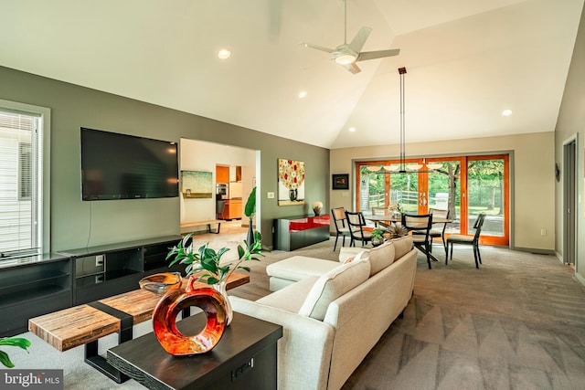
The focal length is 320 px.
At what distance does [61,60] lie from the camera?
329 centimetres

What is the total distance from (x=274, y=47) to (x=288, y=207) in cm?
386

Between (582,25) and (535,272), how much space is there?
3.60 m

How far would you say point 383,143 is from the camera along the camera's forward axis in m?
8.37

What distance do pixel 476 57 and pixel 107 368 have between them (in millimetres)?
6414

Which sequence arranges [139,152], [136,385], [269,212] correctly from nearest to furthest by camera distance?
1. [136,385]
2. [139,152]
3. [269,212]

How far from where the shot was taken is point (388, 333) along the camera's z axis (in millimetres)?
2904

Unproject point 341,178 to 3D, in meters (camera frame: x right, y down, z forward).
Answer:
(1.39, -0.47, 9.01)

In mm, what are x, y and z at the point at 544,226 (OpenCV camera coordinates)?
(5193, 660, 6527)

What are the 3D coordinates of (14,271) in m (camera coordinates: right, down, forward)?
(-2.77, 0.76, 3.15)

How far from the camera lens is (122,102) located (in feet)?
13.4

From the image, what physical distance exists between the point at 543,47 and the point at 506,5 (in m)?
1.23

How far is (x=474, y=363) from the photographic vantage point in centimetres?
243

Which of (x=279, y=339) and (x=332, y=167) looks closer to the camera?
(x=279, y=339)

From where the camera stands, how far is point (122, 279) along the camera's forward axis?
12.2 feet

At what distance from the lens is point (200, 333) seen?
57.6 inches

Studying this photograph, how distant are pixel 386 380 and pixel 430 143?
267 inches

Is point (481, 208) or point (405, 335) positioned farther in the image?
point (481, 208)

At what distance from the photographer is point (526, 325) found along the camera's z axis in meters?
3.11

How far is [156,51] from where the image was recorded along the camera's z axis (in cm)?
364

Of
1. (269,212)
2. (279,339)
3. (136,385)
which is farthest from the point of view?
(269,212)

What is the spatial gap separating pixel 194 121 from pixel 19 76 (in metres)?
2.21
